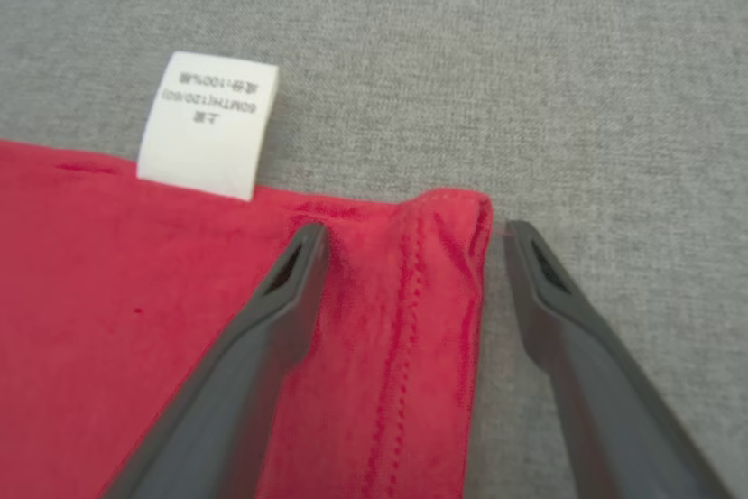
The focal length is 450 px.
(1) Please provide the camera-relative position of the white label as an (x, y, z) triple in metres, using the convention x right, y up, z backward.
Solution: (-0.044, 0.015, -0.102)
